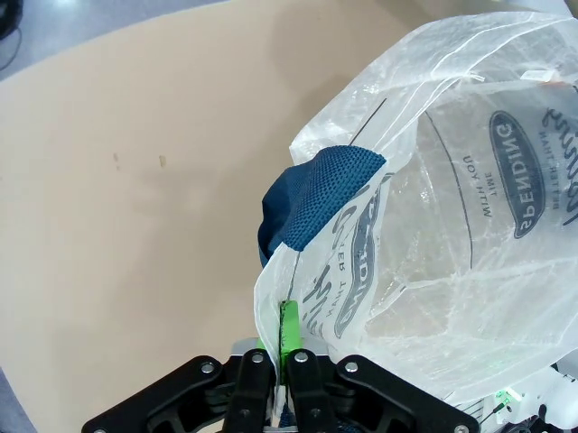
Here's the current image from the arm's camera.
As far as I can tell, the surface at (x=138, y=21) is 33 centimeters from the camera.
Of the surface at (x=54, y=388) and the surface at (x=302, y=232), the one farther from the camera is the surface at (x=54, y=388).
The photo places the surface at (x=347, y=15) at a depth of 37 centimeters.
The photo places the surface at (x=109, y=255) at a depth of 36 centimeters.
As far as I can tell, the surface at (x=37, y=295) is 34 centimeters from the camera.
Taking depth into account, the surface at (x=302, y=232) and the surface at (x=347, y=15) are 39 centimeters apart.
Relative to the camera, the surface at (x=153, y=60) sits at a depth of 35 centimeters.
